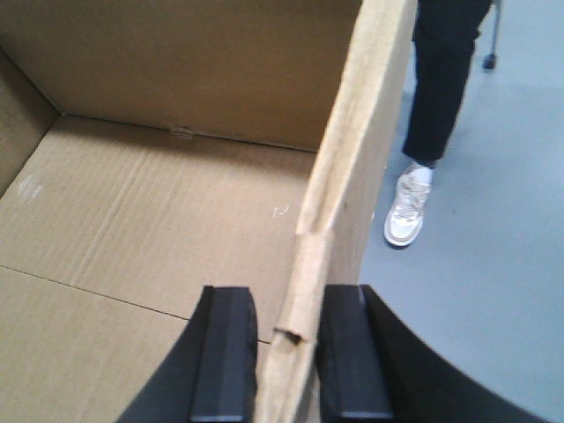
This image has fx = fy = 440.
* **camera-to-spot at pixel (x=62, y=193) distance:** 14.6 inches
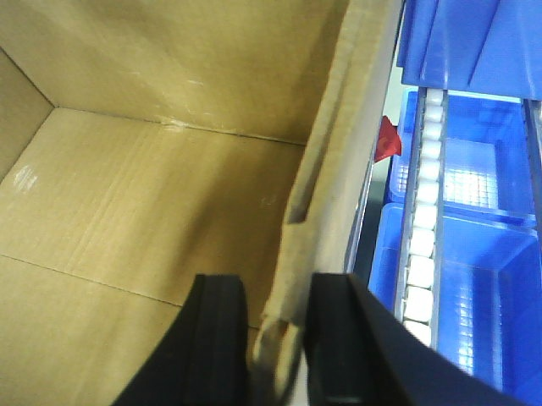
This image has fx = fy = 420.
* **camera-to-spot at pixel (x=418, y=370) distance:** 2.7 inches
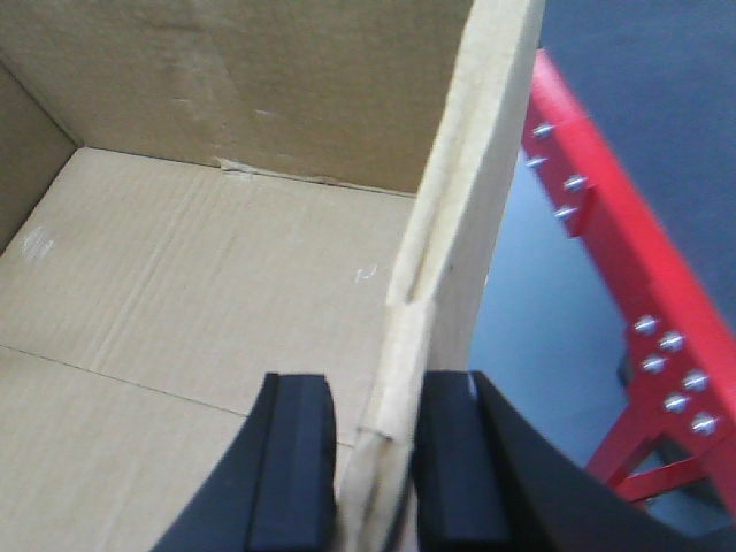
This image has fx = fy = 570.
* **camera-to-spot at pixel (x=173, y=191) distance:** 15.0 inches
